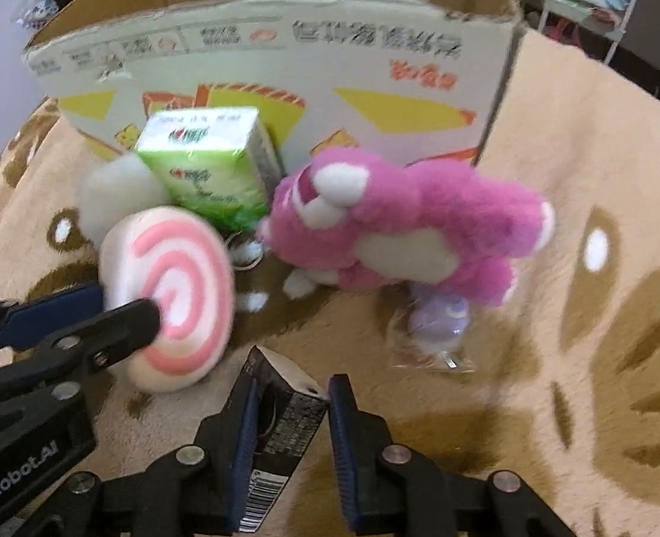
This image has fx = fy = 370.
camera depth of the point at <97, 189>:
17 centimetres.
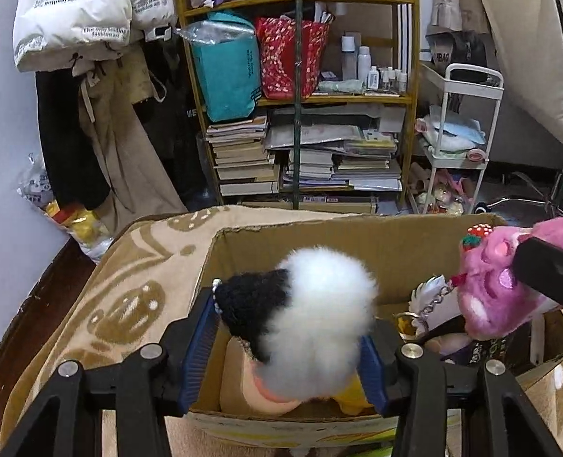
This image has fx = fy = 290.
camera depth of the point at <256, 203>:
107 centimetres.
